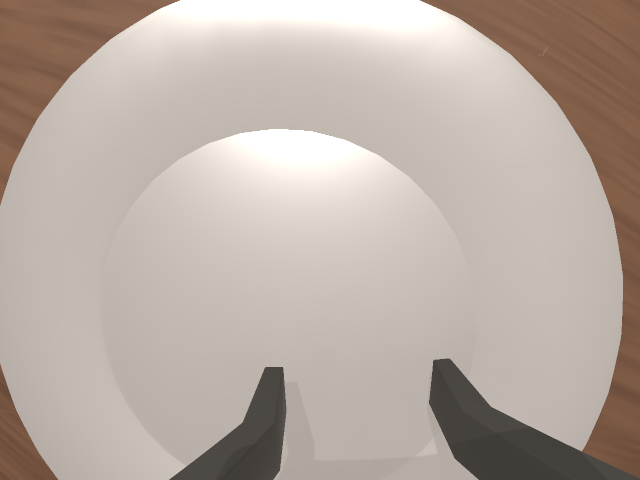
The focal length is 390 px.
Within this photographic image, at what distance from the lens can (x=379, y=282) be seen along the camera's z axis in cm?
11.1

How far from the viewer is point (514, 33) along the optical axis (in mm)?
110

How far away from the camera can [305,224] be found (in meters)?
0.112

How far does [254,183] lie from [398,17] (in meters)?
0.064

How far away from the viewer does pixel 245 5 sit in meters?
0.101

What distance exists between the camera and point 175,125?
0.111m

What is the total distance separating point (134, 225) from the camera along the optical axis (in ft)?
0.381

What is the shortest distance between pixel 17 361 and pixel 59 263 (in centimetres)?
4.3

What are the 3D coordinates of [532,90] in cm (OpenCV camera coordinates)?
(5.9, -4.2, 9.4)

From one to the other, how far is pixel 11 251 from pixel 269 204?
9.4 centimetres

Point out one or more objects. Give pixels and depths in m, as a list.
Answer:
- plate (300, 243): 0.112 m

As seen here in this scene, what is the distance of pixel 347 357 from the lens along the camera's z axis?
11.2cm

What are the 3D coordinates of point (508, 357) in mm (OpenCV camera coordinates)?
(56, 35, 105)

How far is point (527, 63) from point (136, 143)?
0.130 meters

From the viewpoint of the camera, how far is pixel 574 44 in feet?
0.356
